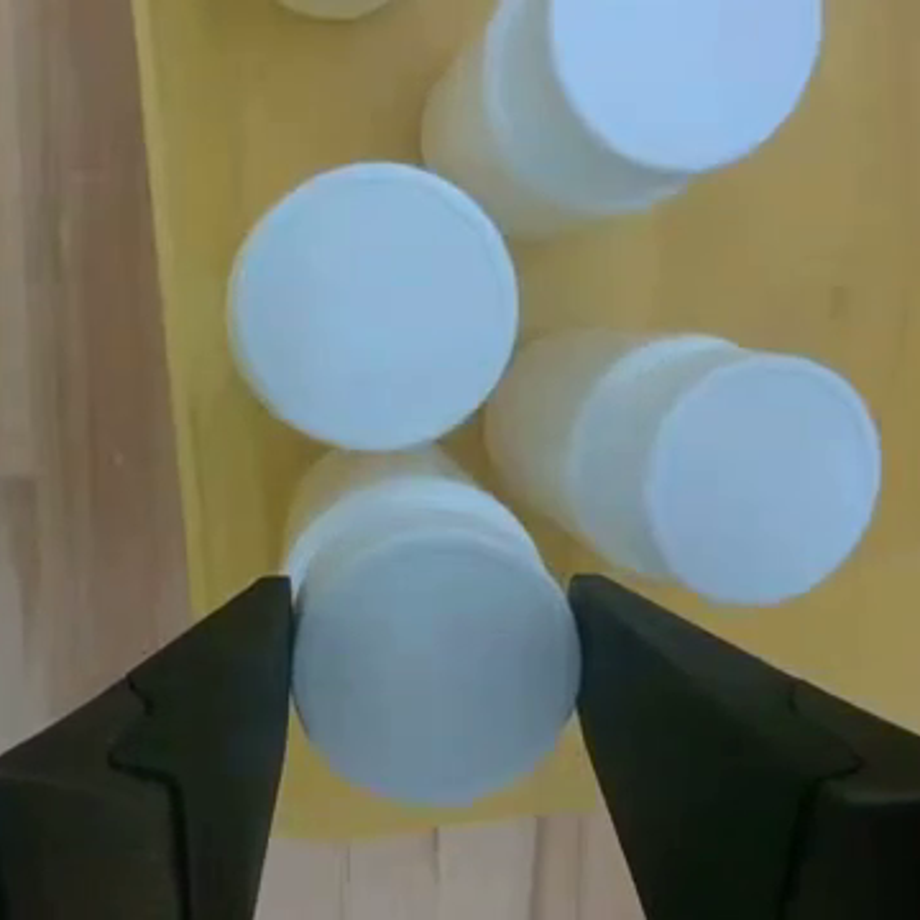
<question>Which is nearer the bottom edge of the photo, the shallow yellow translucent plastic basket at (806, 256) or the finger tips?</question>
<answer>The finger tips are nearer the bottom of the photo than the shallow yellow translucent plastic basket at (806, 256).</answer>
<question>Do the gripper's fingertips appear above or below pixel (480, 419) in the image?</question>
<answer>In the image, the gripper's fingertips are below pixel (480, 419).</answer>
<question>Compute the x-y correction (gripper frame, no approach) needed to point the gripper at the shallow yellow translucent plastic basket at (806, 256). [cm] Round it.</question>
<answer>You'd move 9 centimetres to the right and 3 centimetres up.</answer>
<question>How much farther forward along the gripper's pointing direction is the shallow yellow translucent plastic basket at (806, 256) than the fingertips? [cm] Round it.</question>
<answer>10 centimetres from the fingertips.</answer>
